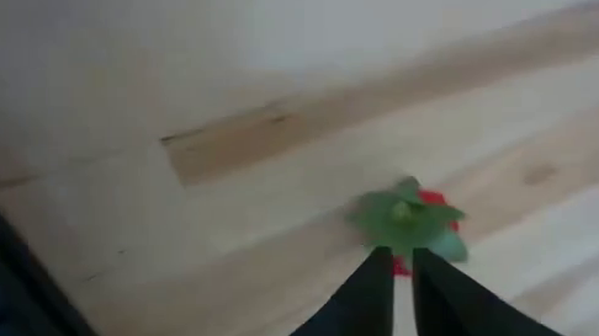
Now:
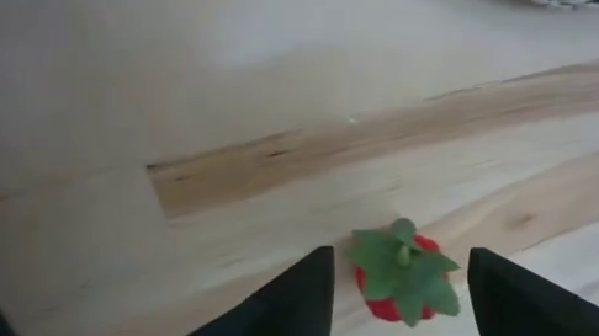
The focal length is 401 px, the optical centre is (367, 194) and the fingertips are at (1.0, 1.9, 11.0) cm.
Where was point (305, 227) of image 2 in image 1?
[316, 189]
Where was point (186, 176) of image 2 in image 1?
[198, 146]
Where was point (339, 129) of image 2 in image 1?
[338, 90]
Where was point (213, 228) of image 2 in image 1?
[229, 194]
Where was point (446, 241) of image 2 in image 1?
[460, 199]
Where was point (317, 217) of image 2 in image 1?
[327, 179]
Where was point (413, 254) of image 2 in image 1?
[415, 209]
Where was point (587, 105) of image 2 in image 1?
out of view
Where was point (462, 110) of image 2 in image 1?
[463, 61]
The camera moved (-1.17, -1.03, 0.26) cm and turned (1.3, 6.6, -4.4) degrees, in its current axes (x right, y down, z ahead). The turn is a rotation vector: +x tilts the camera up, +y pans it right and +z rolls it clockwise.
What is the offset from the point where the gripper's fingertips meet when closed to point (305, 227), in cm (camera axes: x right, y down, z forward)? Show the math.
Same point in image 1: (316, 189)
Lens distortion: small
With the camera's turn undone = (316, 189) rotated by (-1.3, -6.6, 4.4) degrees = (268, 192)
Shift in x = 268 - 305 = -37 px
Pixels from centre = 268 - 367 = -99 px
Depth = (focal length · move right - pixels from centre · move ahead) / shift = (401 · (-1.17) - (-99) · 0.26) / (-37) = (-469.17 - (-25.74)) / (-37) = -443.43 / (-37) = 12.0 cm
Right of the camera = (x - centre x) · depth / focal length = (305 - 367) · 12.0 / 401 = -1.9 cm
Down from the camera = (y - centre y) · depth / focal length = (227 - 194) · 12.0 / 401 = 1.0 cm
Offset = (right, down, depth) - fingertips = (-1.9, 1.0, 12.0) - (1.0, 1.9, 11.0) = (-2.9, -0.9, 1.0) cm
Between the fingers? maybe
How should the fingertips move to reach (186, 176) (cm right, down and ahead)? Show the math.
Same point in image 1: (198, 146)
Lens distortion: small
With the camera's turn undone = (198, 146) rotated by (-1.3, -6.6, 4.4) degrees = (145, 137)
Shift in x = 145 - 186 = -41 px
Pixels from centre = 145 - 367 = -222 px
Depth = (focal length · move right - pixels from centre · move ahead) / shift = (401 · (-1.17) - (-222) · 0.26) / (-41) = (-469.17 - (-57.72)) / (-41) = -411.45 / (-41) = 10.0 cm
Right of the camera = (x - centre x) · depth / focal length = (186 - 367) · 10.0 / 401 = -4.5 cm
Down from the camera = (y - centre y) · depth / focal length = (176 - 194) · 10.0 / 401 = -0.4 cm
Offset = (right, down, depth) - fingertips = (-4.5, -0.4, 10.0) - (1.0, 1.9, 11.0) = (-5.5, -2.3, -1.0) cm
Between the fingers? no
